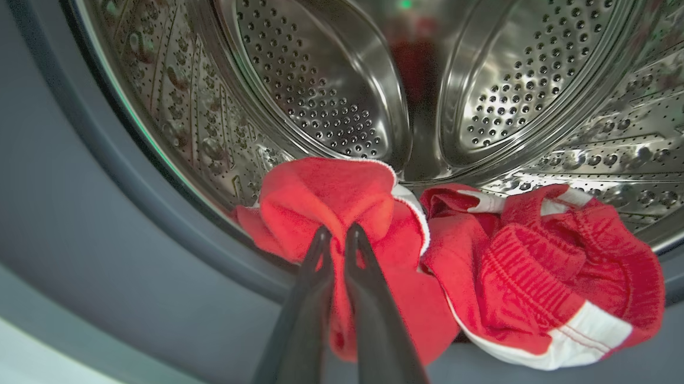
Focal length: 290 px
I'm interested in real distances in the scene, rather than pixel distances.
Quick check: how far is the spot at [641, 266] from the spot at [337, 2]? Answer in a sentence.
A straight line from the spot at [641, 266] to the spot at [337, 2] would be 32.3 centimeters long.

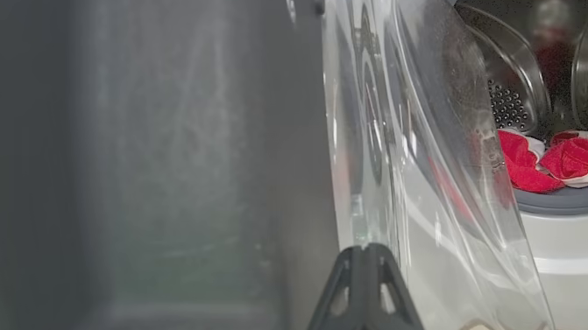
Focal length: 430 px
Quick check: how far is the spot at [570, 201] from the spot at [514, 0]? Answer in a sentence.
A straight line from the spot at [570, 201] to the spot at [514, 0] would be 37.4 centimeters long.

